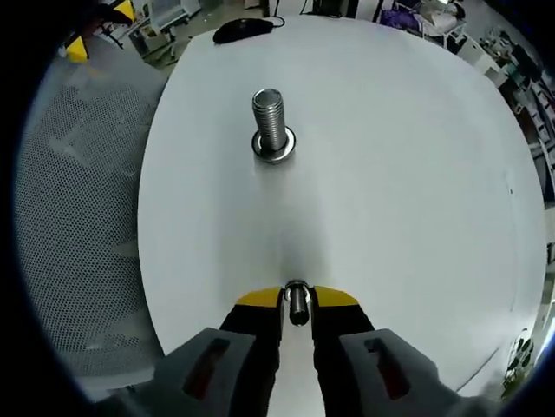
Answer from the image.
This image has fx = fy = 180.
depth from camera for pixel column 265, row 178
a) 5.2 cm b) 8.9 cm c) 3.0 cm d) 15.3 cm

d) 15.3 cm

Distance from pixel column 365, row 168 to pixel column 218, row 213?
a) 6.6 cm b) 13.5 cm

b) 13.5 cm

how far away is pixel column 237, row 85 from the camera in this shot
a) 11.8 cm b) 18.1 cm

b) 18.1 cm

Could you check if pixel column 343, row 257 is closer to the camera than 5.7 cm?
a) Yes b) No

b) No

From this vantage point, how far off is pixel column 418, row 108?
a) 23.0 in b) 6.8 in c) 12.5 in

b) 6.8 in

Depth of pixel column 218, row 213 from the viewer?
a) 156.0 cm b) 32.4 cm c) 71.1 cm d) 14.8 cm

d) 14.8 cm

